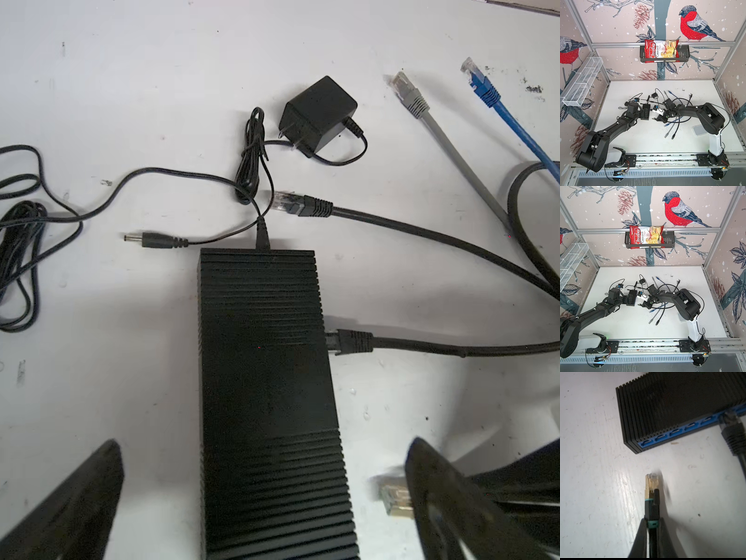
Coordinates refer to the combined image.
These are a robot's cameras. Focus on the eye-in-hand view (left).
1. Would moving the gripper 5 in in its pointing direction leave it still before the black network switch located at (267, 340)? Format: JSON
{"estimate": false}
